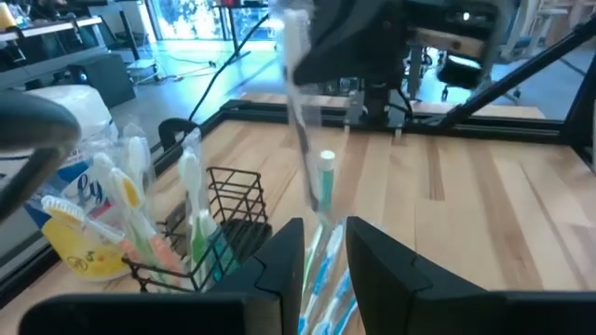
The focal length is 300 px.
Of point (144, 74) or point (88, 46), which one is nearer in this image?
point (88, 46)

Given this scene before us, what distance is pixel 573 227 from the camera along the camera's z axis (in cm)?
38.8

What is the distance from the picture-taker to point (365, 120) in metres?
0.646

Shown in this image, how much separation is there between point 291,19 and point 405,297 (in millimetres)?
158

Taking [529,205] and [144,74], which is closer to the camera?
[529,205]

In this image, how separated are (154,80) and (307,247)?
161.78 inches

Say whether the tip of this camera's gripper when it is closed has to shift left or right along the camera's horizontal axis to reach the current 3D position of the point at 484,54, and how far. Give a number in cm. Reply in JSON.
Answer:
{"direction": "right", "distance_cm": 10.0}

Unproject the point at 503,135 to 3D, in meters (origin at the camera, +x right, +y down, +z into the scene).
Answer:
(0.394, -0.068, 0.579)

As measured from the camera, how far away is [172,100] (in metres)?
3.241

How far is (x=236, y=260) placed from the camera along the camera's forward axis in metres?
0.347

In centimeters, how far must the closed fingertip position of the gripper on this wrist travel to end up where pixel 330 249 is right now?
27.6

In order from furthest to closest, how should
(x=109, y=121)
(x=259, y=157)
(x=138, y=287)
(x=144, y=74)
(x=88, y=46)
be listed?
(x=144, y=74)
(x=88, y=46)
(x=259, y=157)
(x=138, y=287)
(x=109, y=121)

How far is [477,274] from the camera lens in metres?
0.340

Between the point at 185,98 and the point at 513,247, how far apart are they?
11.125ft

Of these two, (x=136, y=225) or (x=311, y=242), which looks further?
(x=311, y=242)

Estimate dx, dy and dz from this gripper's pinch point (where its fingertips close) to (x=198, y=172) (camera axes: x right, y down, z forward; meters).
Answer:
(-0.086, -0.017, 0.117)

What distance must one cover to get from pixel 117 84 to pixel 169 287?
3616 mm

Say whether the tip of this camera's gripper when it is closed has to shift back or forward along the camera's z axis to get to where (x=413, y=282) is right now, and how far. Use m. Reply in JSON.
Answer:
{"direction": "back", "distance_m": 0.048}

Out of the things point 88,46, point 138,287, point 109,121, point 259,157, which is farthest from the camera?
point 88,46

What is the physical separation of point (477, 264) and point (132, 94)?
12.469 ft

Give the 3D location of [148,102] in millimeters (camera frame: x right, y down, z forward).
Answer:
(-1613, -722, 3201)

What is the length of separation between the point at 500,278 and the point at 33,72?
3.700 metres

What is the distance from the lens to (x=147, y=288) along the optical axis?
0.293 metres

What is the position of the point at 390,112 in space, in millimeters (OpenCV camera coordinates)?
(197, -127, 655)

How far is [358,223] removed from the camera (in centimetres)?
9.7

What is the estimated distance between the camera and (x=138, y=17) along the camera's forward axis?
408.8 cm

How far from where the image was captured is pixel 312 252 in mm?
376
